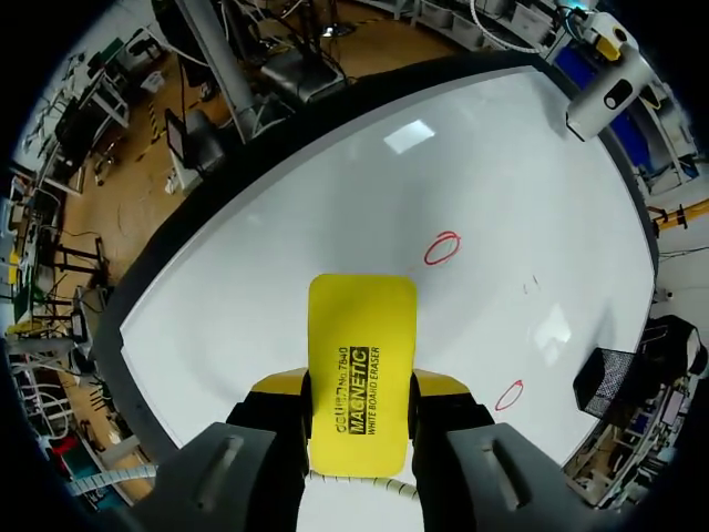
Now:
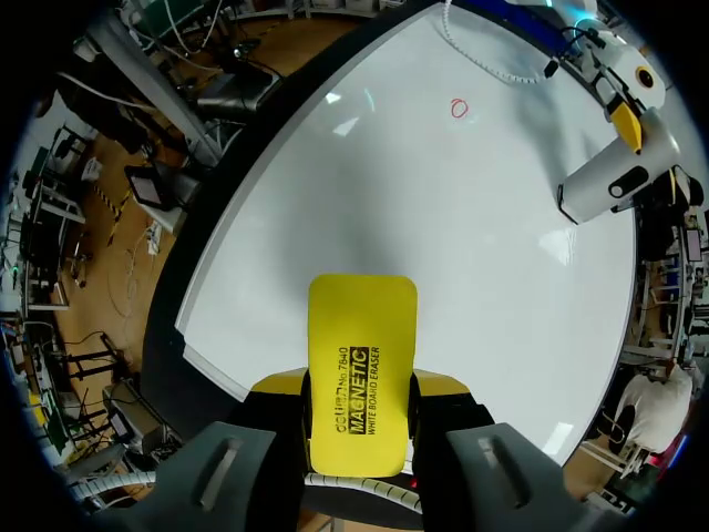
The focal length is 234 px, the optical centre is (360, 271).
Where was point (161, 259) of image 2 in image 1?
[170, 207]
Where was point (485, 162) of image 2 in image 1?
[423, 340]
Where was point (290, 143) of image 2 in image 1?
[226, 229]
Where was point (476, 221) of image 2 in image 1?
hidden
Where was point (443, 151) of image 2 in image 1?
hidden
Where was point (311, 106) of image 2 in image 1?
[266, 185]
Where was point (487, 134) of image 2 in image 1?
[457, 300]
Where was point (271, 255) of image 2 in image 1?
[182, 332]
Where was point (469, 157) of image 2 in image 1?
hidden
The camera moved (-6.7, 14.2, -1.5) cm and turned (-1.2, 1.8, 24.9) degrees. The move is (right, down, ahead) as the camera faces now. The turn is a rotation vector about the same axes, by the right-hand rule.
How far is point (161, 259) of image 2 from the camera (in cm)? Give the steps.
Same point in image 1: (170, 207)
Lens distortion: too large to triangulate
Depth by eye ≈ 93.2 cm
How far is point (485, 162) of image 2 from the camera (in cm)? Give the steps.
Same point in image 1: (423, 340)
Lens distortion: too large to triangulate
Depth by eye ≈ 20.1 cm
